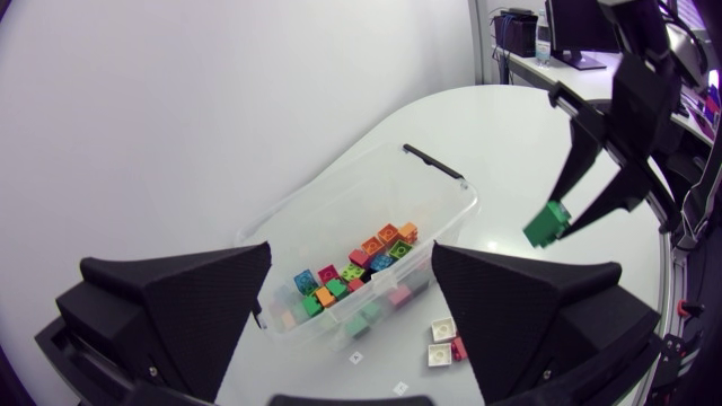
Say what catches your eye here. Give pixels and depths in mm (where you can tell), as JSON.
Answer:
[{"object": "black handle", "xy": [432, 161], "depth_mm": 325}, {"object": "clear plastic rectangular container", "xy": [322, 194]}]

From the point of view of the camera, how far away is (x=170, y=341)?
0.039 meters

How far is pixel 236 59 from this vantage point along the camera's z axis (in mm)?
435

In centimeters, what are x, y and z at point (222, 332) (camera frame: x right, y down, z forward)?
(-3.9, 4.5, 6.1)

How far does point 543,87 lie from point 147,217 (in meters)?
1.492

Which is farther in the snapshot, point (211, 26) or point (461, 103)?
point (461, 103)

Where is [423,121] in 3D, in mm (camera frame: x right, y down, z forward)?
(223, -191, 741)

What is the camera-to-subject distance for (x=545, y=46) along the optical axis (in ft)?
2.596

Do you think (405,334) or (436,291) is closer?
(405,334)

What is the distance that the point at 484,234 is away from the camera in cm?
41.5

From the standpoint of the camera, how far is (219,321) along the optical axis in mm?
60

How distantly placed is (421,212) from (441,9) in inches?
38.95

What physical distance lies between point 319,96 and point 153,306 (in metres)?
0.636

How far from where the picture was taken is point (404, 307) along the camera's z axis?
14.31 inches

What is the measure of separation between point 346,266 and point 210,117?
38.4 centimetres

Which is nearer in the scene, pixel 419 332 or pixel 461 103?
pixel 419 332

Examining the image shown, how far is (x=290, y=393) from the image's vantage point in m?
0.289

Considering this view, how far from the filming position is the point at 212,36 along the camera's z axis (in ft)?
1.244
